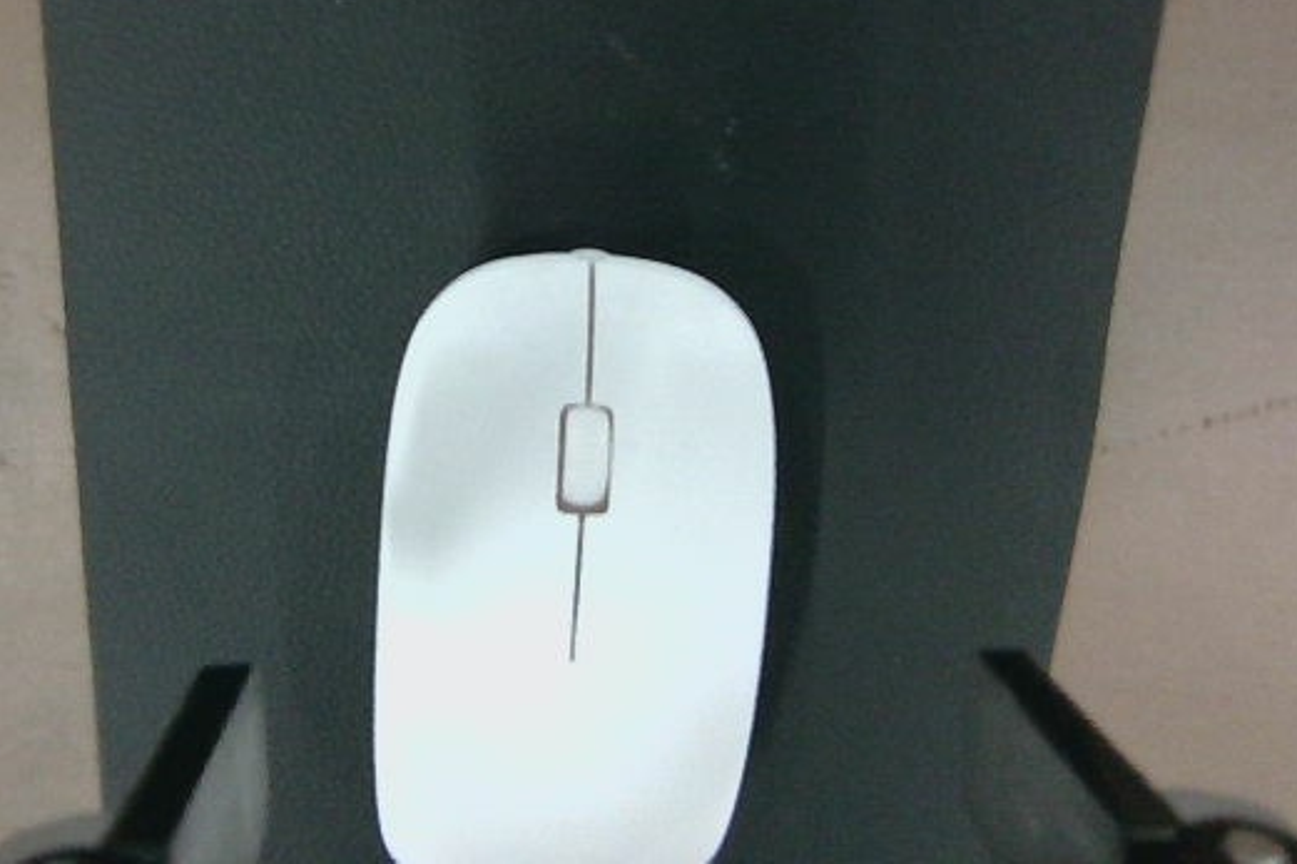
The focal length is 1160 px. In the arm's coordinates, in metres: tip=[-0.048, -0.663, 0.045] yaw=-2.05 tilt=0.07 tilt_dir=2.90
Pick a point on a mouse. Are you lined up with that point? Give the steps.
Mouse: pixel (578, 471)
Where the gripper would land: (596, 629)
Offset right in the picture ≈ -0.003 m
Offset up in the picture ≈ 0.025 m
Picture right, in the arm's axes = (cos(yaw), sin(yaw)) = (cos(-2.05), sin(-2.05)) = (-0.461, -0.887)
Picture up, in the arm's axes = (-sin(yaw), cos(yaw)) = (0.887, -0.461)
Move = offset right × picture right + offset up × picture up = -0.003 × (-0.461, -0.887) + 0.025 × (0.887, -0.461) = (0.024, -0.009) m
Target = tip + move = (-0.048, -0.663) + (0.024, -0.009) = (-0.024, -0.672) m
Distance to move = √(0.024² + (-0.009)²) = 0.026 m
Lined up (within 0.02 m)? 0.026 ≥ 0.02, so no
